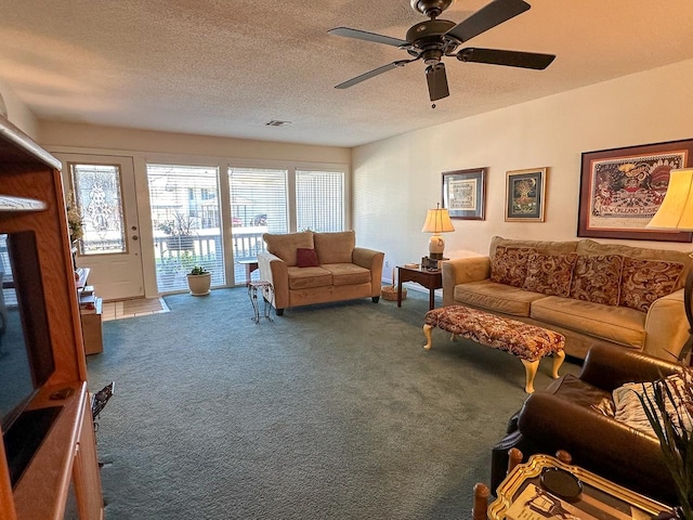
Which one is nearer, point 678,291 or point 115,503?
point 115,503

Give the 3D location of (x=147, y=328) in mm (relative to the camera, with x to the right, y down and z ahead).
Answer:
(-2135, 739, 3943)

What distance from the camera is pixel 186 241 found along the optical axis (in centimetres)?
564

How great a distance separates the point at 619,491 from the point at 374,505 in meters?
0.93

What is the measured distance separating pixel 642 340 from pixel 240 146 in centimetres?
546

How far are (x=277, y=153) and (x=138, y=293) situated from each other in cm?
304

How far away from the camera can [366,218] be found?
6.59m

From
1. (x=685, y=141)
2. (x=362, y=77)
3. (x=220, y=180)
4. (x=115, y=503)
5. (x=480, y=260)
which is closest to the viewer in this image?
(x=115, y=503)

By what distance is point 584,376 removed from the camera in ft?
6.14

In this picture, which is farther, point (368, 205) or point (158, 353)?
point (368, 205)

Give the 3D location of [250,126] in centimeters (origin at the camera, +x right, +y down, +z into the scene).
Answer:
(-127, -178, 488)

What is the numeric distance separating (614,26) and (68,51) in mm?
3575

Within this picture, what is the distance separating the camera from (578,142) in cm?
357

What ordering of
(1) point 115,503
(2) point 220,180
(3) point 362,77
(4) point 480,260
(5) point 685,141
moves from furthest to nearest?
(2) point 220,180 > (4) point 480,260 > (5) point 685,141 > (3) point 362,77 > (1) point 115,503

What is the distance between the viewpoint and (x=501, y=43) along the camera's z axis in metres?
2.54

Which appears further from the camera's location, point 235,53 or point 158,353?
point 158,353

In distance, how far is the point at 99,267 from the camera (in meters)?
5.00

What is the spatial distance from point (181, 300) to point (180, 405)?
3047 mm

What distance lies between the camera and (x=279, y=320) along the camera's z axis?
4.20 m

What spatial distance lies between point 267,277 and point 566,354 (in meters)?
3.18

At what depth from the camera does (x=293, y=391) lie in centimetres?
257

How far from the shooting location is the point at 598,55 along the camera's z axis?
8.94ft

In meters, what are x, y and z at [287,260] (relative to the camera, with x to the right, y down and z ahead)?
(-0.78, 0.01, 4.86)
